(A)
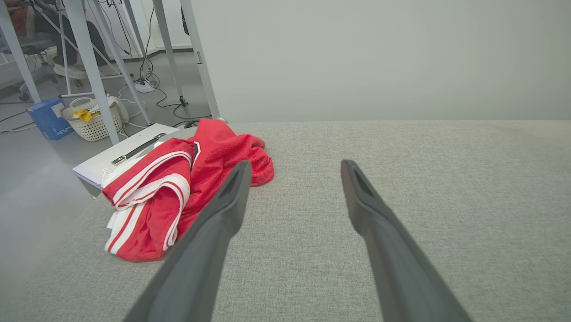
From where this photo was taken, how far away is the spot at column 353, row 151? 0.333 meters
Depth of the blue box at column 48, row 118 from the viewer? 1.038 meters
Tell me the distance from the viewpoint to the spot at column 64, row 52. 1.486 meters
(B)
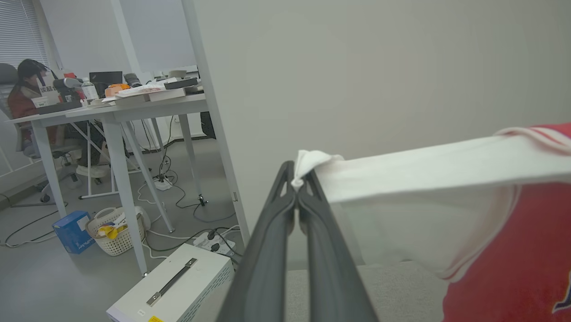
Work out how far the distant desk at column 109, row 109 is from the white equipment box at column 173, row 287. 0.577 meters
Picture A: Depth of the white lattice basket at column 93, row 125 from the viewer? 1.006 meters
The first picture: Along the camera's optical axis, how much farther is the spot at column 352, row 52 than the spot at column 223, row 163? 0.252 meters
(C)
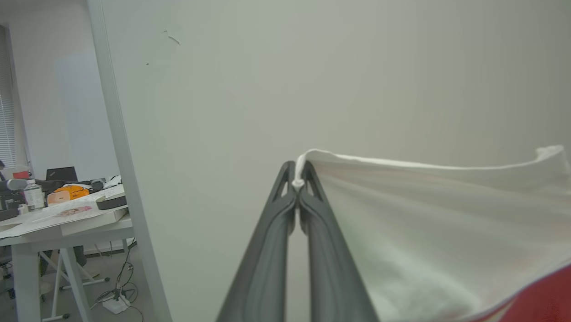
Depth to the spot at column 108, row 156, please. 0.661 meters
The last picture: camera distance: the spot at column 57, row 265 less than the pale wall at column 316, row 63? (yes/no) no
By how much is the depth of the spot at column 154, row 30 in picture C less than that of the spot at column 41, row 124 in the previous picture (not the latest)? 0.683 meters
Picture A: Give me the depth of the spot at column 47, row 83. 1.722 meters
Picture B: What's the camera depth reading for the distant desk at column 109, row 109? 0.655 meters
